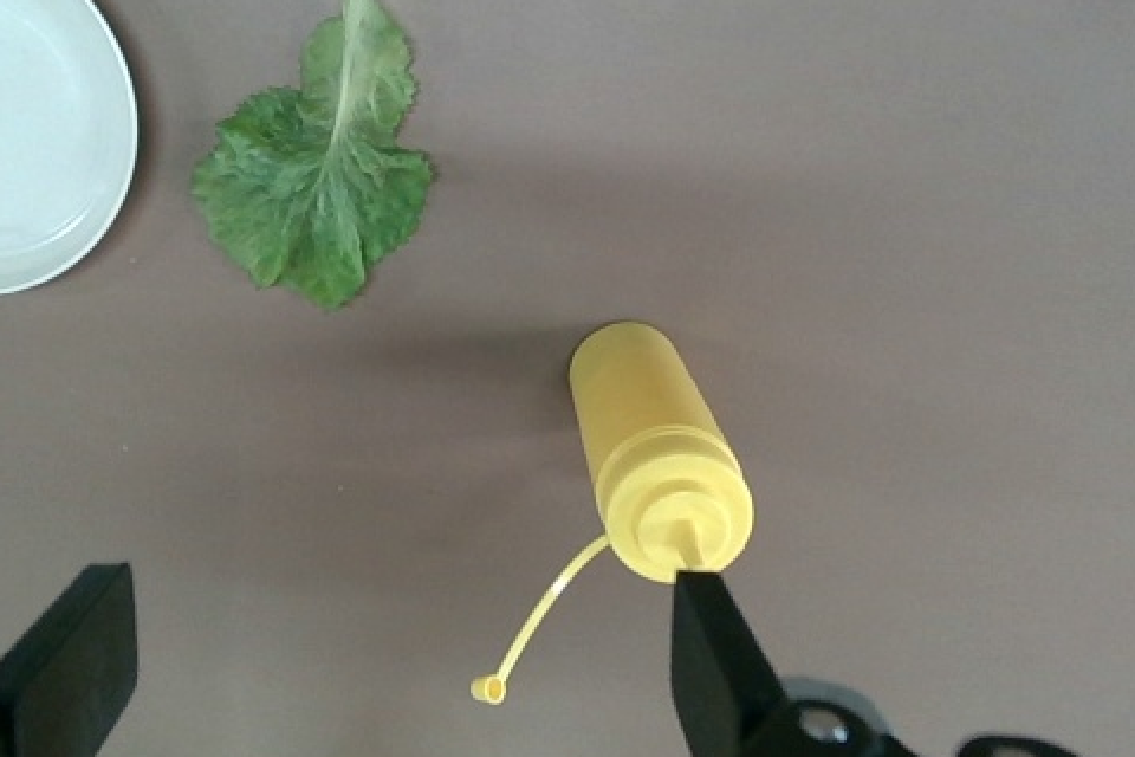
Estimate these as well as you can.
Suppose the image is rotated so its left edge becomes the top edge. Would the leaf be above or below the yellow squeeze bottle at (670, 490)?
Above.
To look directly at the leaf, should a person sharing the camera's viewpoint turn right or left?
Left.
